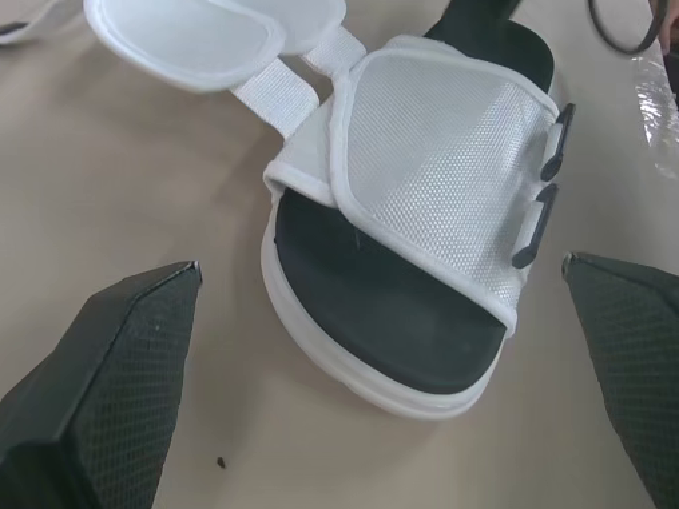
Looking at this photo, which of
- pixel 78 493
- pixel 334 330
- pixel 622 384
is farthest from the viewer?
pixel 334 330

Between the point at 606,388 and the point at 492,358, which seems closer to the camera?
the point at 606,388

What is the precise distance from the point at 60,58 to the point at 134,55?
0.171 ft

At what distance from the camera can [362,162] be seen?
158mm

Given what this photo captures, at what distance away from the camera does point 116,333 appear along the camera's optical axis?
0.066 meters

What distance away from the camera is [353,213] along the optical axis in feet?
0.485

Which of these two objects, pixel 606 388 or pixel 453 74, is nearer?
pixel 606 388

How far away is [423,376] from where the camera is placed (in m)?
0.143

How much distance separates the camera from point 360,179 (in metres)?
0.154

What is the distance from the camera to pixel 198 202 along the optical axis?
17.7 cm

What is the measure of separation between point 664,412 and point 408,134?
118 mm

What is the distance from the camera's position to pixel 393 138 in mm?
166

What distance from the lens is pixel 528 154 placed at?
0.183 metres

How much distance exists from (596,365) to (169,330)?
0.074 metres

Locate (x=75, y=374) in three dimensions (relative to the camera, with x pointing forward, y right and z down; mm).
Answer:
(61, -31, 14)

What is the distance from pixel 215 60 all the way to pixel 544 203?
0.116m

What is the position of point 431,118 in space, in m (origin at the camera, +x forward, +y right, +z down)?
(0.175, 0.031, -0.046)

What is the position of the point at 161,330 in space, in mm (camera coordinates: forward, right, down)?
(79, -27, 12)

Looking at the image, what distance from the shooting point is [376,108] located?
172mm

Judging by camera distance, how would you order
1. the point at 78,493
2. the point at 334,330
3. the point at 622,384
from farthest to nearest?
the point at 334,330
the point at 622,384
the point at 78,493

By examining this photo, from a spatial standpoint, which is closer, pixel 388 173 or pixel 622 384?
pixel 622 384

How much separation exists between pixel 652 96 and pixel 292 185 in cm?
28.0

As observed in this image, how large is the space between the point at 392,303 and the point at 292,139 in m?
0.060
